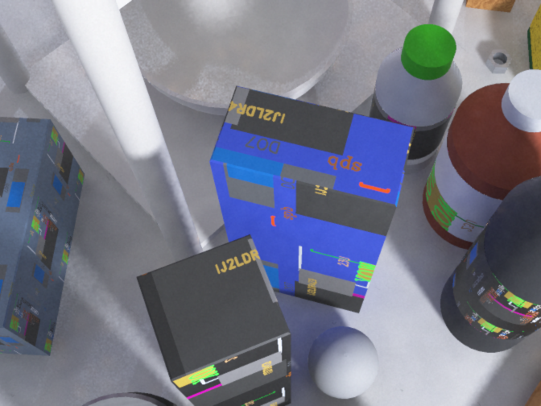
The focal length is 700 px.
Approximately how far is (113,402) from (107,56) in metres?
0.144

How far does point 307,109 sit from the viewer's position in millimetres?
313

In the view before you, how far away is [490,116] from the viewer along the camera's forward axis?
0.377m

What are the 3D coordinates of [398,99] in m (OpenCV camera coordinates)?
(0.077, -0.062, 0.422)

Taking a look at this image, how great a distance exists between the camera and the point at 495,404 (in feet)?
1.424

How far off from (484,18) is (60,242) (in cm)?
35.9

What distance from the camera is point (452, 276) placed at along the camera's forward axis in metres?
0.431

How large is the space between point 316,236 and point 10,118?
209 mm

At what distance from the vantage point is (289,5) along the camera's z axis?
0.534m

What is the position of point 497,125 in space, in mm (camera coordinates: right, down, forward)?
(122, -42, 373)

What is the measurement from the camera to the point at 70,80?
526mm

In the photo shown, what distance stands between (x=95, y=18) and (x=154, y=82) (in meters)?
0.230

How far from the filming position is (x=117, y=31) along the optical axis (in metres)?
0.243

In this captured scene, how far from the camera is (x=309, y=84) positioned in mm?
455

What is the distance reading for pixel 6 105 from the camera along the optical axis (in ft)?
1.735

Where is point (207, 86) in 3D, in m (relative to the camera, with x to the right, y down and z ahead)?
(-0.046, -0.085, 0.515)
